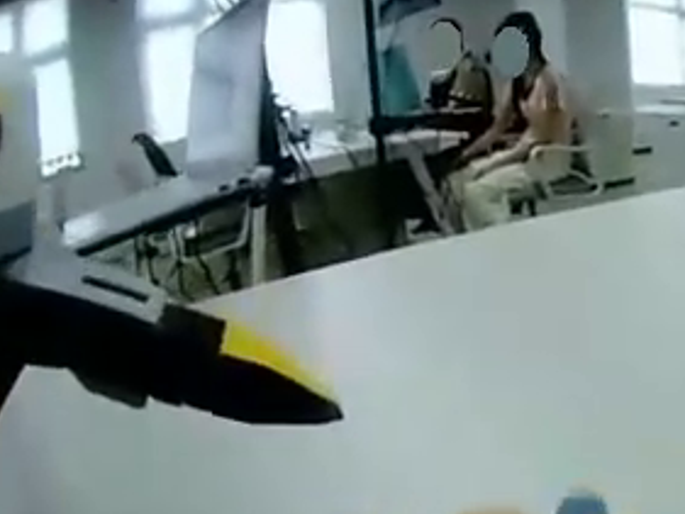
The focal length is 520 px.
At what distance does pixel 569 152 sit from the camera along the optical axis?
6.606 feet

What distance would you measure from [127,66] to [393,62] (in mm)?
3151

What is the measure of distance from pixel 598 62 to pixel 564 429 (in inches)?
169.45

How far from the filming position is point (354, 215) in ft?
7.36

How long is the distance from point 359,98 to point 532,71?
2595mm

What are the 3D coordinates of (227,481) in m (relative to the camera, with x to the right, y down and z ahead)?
(-0.071, 0.123, 0.267)

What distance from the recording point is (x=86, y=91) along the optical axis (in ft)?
12.56

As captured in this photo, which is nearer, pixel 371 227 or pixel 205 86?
pixel 205 86

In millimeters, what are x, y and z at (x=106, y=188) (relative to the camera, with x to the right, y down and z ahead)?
(-2048, -583, 4008)

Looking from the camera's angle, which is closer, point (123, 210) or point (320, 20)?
point (123, 210)

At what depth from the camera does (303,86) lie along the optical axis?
4287mm

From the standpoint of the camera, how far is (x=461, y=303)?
1.442 feet

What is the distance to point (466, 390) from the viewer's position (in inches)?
12.14

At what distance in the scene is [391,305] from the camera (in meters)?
0.46

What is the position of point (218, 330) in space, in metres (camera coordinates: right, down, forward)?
(-0.043, 0.024, 0.169)

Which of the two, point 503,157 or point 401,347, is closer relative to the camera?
point 401,347

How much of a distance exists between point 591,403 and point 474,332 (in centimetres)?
12.7

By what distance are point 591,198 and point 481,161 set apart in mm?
521

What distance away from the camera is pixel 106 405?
0.37 meters

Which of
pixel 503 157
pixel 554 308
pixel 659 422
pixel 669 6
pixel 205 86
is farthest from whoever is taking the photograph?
pixel 669 6

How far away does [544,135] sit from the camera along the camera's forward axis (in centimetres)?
201.0

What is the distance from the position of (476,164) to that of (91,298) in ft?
7.15

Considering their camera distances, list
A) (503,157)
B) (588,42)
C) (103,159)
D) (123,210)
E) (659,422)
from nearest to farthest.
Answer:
(659,422) → (123,210) → (503,157) → (588,42) → (103,159)
